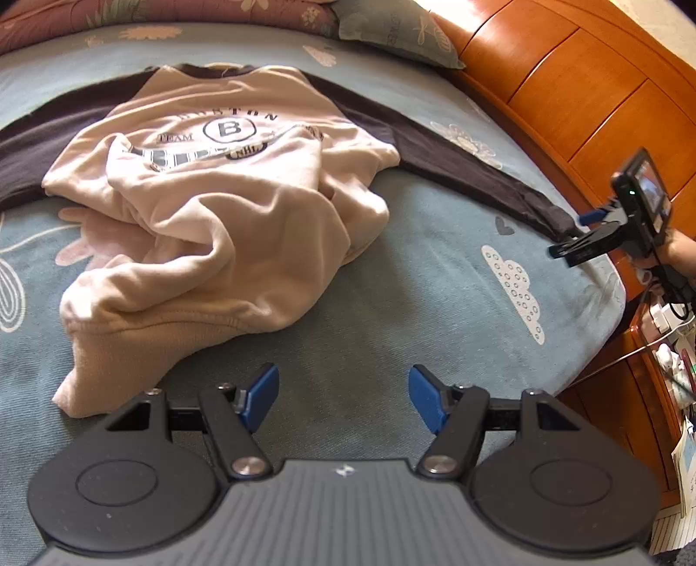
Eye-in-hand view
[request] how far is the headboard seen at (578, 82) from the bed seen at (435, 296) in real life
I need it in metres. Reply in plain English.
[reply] It comes to 0.820 meters.
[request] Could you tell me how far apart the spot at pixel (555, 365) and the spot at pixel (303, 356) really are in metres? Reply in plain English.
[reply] About 0.283 meters apart.
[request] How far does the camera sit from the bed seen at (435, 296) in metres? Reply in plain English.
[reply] Its depth is about 0.280 meters.
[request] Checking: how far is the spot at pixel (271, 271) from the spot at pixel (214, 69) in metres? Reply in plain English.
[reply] It comes to 0.331 meters.
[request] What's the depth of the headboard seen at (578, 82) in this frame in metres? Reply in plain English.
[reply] Somewhere near 0.544 meters.
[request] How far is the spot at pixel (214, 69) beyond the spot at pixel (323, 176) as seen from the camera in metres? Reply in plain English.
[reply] 0.088 meters.
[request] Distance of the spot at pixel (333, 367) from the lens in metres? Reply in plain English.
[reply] I'd estimate 0.208 meters.
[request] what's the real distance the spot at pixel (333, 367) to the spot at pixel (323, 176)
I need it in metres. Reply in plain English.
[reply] Roughly 0.138 meters in a straight line.
